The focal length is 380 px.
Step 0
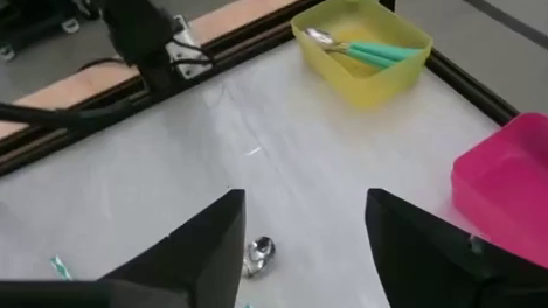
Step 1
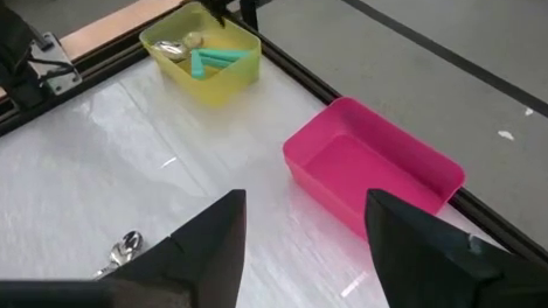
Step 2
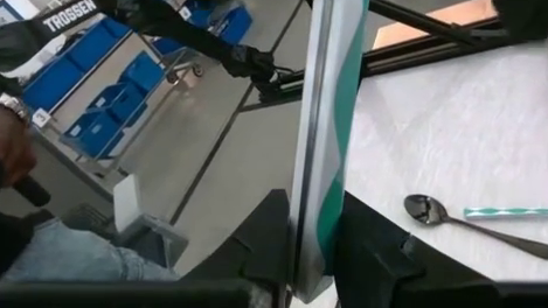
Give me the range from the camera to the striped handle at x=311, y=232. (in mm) Around 85 millimetres.
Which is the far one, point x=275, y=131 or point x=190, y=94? Point x=190, y=94 lies farther out.
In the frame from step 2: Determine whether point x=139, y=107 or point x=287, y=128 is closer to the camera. Going with point x=287, y=128.
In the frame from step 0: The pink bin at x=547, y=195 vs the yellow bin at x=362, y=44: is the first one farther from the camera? no
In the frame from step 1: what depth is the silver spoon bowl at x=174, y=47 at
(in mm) It's 644 millimetres away.
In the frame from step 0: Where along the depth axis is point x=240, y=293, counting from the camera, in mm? Somewhere near 421 millimetres.
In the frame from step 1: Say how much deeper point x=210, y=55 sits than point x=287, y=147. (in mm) My estimate is 145 millimetres.
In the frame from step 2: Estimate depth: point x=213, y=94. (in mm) I'd estimate 3363 millimetres.
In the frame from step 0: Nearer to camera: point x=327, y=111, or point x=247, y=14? It looks like point x=327, y=111 is nearer.
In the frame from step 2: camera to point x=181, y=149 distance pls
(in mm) Approximately 2960 millimetres.
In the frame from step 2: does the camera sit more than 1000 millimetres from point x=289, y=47 yes
